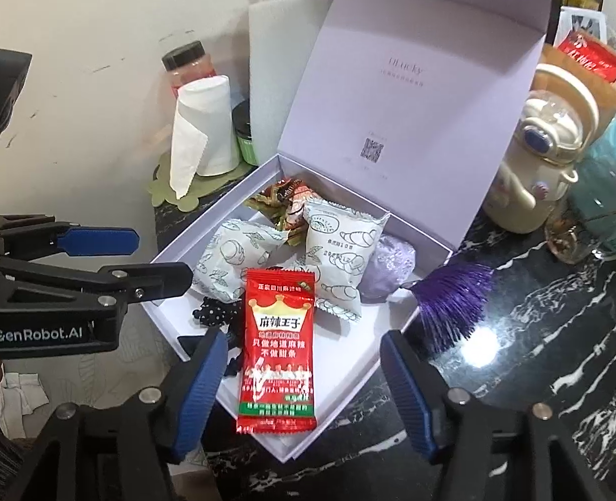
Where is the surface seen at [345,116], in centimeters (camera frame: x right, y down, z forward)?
(3.8, -13.1, 28.0)

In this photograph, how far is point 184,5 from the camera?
297mm

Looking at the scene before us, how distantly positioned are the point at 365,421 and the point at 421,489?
86 millimetres

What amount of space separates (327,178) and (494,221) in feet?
0.680

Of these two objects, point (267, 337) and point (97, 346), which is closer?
point (97, 346)

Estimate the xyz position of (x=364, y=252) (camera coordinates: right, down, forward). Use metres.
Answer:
(0.048, 0.002, 0.256)

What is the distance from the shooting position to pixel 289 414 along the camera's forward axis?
0.200m

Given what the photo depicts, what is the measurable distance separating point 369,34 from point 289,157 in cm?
16.3

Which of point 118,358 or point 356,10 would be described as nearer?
point 356,10

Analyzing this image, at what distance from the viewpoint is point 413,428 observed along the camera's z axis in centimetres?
7.3

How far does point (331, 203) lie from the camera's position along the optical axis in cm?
28.5

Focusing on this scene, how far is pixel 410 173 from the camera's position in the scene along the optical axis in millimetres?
251

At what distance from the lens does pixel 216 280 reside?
0.257m

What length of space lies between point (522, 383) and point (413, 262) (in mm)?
171

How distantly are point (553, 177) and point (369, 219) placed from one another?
0.647ft

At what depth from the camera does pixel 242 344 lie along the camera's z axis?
27.4 centimetres

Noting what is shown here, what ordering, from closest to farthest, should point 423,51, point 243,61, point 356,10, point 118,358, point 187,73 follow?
point 423,51, point 356,10, point 187,73, point 243,61, point 118,358

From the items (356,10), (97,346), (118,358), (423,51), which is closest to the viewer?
(97,346)

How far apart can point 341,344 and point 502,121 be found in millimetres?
241

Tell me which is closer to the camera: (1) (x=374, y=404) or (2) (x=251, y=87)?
(1) (x=374, y=404)

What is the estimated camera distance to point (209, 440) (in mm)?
236

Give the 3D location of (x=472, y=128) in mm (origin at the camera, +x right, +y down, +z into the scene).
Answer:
(135, -99, 211)

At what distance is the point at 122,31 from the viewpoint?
28.0 centimetres
